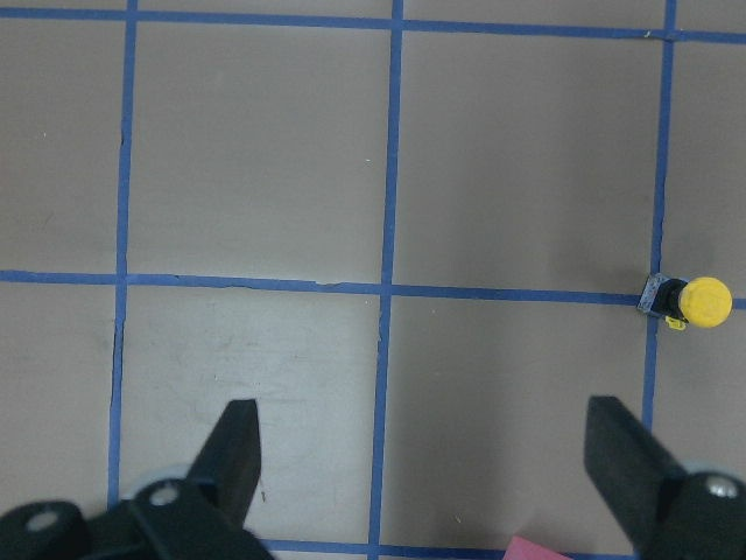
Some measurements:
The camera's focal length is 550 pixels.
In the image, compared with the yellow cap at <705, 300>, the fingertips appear lower.
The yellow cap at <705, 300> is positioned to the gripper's right.
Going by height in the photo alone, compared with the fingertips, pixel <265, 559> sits lower.
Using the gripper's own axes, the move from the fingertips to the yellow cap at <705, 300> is 8.8 inches right, 1.1 inches down and 9.9 inches forward.
